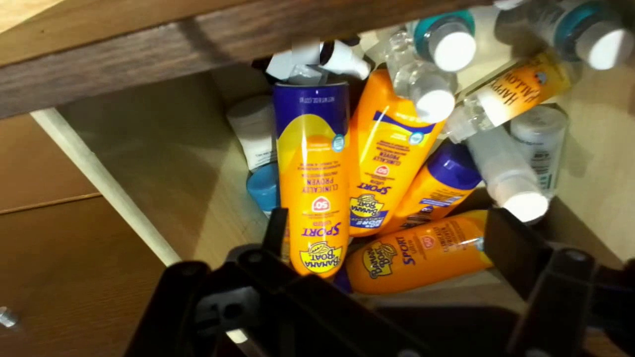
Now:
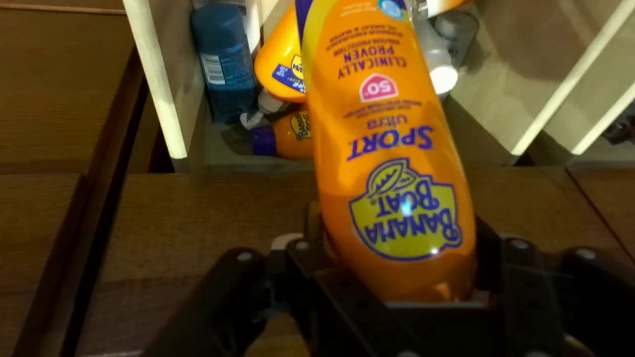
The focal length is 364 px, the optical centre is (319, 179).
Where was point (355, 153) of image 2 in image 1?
moved
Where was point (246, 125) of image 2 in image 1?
hidden
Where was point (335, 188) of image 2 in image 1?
moved
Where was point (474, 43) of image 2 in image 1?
[568, 140]
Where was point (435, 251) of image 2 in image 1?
moved
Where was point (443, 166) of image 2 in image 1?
moved
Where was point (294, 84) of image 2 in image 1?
[357, 221]
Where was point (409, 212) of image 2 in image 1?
moved
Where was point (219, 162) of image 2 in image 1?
hidden
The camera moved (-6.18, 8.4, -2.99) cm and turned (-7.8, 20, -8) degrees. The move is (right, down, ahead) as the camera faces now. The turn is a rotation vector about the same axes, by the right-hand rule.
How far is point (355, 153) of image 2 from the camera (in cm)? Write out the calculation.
Match in image 1: it moved, so can't triangulate
Depth ≈ 13.9 cm
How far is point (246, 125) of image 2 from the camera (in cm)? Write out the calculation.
Match in image 1: hidden, so can't triangulate
Depth ≈ 41.2 cm
